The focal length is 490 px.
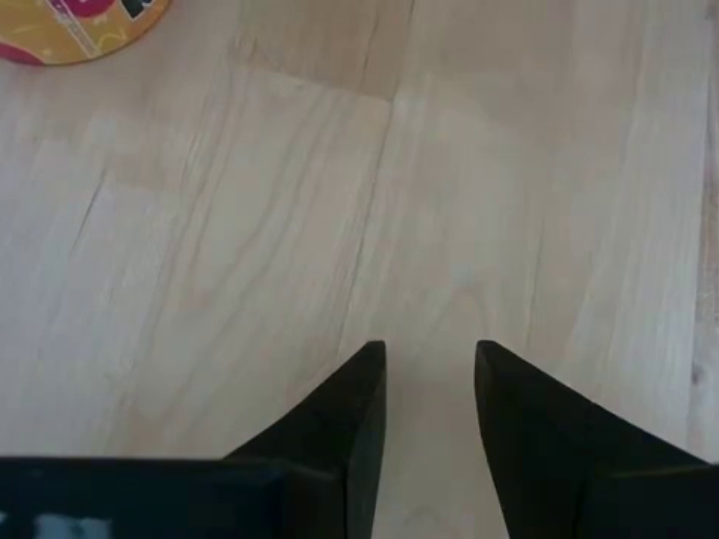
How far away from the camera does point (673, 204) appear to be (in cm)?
14.0

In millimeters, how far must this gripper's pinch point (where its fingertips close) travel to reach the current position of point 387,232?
37

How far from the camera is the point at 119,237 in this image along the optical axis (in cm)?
12.2

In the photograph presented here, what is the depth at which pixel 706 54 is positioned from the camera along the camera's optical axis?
0.498ft

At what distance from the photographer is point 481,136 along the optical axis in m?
0.138

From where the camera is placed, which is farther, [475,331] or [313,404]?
[475,331]

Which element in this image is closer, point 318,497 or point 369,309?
point 318,497

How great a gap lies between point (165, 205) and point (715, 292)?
156 millimetres

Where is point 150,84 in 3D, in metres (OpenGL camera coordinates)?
(-0.055, 0.049, -0.130)

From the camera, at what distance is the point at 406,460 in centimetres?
11.9

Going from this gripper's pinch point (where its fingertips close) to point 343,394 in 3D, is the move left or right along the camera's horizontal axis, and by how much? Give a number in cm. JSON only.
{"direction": "left", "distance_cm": 1.8}

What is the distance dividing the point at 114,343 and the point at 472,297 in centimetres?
9.0

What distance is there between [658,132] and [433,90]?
0.235ft

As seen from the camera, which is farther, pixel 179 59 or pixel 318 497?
pixel 179 59

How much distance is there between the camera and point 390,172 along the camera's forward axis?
0.435 ft

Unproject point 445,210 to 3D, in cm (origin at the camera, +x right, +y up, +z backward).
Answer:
(2.4, 1.6, -13.2)

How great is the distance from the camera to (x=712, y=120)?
0.147m

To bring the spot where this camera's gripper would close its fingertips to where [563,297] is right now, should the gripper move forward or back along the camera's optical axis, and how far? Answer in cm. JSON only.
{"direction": "forward", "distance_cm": 2.3}

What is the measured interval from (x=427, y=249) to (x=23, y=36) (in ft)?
0.362

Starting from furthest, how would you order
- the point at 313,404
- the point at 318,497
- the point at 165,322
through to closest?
the point at 165,322 > the point at 313,404 > the point at 318,497

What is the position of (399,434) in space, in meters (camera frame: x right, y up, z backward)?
(0.010, -0.041, -0.120)

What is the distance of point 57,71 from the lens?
0.128 metres

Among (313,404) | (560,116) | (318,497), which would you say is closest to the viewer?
(318,497)

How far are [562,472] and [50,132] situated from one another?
13.7 centimetres

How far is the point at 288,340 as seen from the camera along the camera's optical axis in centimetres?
12.1

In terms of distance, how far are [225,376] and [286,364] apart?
0.049 ft

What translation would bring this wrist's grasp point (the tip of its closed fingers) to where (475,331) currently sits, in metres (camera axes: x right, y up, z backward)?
(0.015, 0.004, -0.018)
